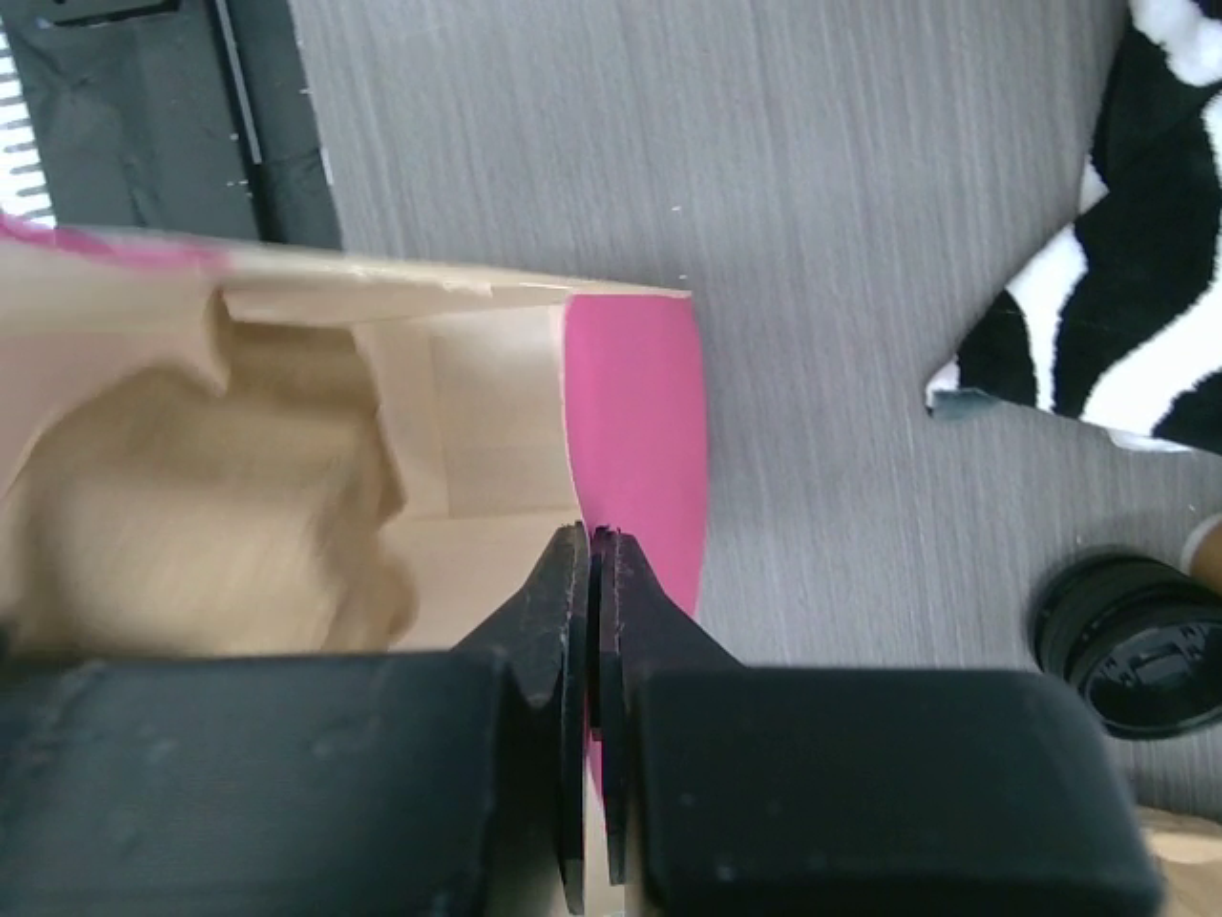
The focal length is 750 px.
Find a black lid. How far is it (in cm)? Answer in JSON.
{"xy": [1127, 629], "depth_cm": 35.5}
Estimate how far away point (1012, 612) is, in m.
0.424
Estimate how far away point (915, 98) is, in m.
0.376
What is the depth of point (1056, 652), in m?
0.384
